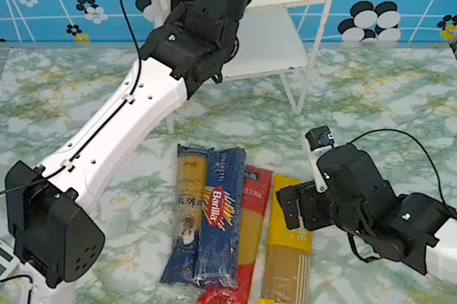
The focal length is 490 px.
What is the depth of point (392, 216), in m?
0.586
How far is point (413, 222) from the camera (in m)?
0.571
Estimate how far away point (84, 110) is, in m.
1.108
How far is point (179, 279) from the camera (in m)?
0.835
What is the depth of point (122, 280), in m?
0.870
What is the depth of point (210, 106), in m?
1.112
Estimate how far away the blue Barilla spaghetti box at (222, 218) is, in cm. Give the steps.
Endpoints: (219, 288), (226, 147)
Real span ~ 26.8 cm
Span in pixels = sqrt((226 - 219)**2 + (288 - 147)**2) = 141 px
Depth = focal length * real span / span in pixels = 490 * 26.8 / 141 = 93.1 cm
